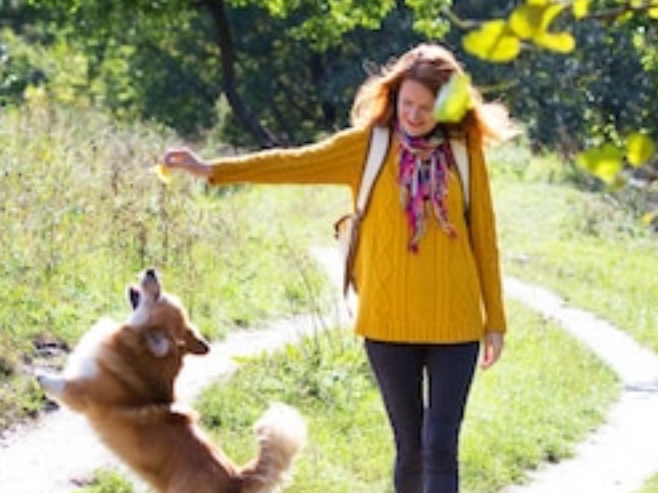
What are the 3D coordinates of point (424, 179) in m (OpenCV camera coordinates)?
(0.41, -0.29, 8.04)

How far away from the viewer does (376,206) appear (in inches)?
321

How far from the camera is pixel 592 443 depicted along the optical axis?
1274 centimetres

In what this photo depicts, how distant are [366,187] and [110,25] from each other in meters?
26.7

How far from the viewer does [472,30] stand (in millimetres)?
3742

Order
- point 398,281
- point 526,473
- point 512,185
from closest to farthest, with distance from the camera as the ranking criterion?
point 398,281 → point 526,473 → point 512,185

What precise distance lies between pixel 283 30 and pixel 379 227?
33073 millimetres

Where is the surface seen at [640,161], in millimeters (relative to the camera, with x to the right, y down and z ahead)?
(609, -166, 3622)

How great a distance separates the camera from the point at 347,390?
39.0ft

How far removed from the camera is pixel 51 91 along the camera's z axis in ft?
140

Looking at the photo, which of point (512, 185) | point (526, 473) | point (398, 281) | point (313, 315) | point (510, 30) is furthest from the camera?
point (512, 185)

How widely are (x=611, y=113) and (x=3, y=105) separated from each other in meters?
19.1

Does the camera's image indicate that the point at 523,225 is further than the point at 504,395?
Yes

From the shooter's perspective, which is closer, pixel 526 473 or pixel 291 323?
pixel 526 473

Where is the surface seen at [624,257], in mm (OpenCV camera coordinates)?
(3989, 145, 25055)

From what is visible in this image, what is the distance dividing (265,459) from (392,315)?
981mm

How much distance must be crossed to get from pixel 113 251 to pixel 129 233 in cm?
49

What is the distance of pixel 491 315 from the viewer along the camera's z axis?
816 centimetres

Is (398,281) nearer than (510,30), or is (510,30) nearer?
(510,30)

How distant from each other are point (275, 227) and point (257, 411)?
9364mm

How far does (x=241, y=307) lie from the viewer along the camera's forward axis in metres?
14.7

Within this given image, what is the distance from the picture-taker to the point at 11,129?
17619mm

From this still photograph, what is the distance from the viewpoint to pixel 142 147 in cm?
1940
